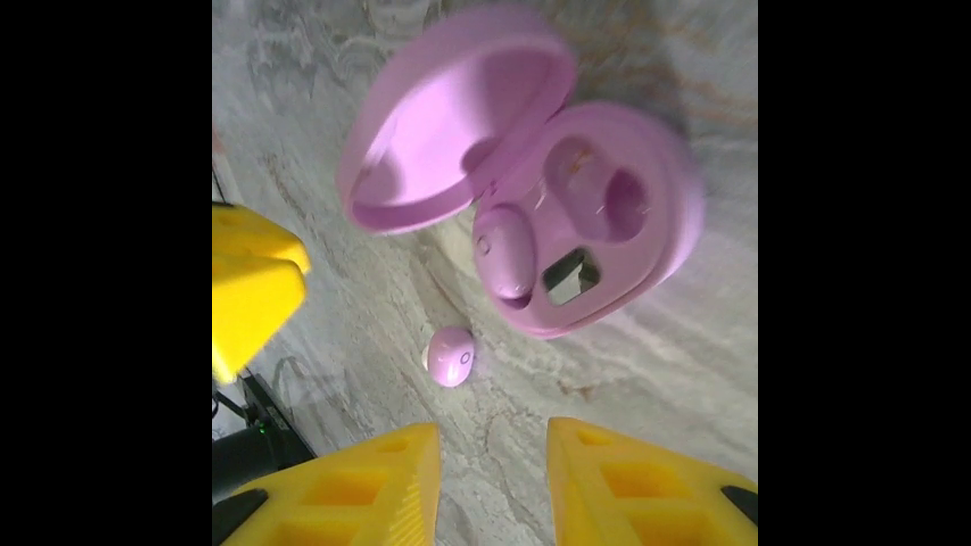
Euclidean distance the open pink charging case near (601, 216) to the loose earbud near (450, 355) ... 8.0 cm.
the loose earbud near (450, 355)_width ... 1.6 cm.
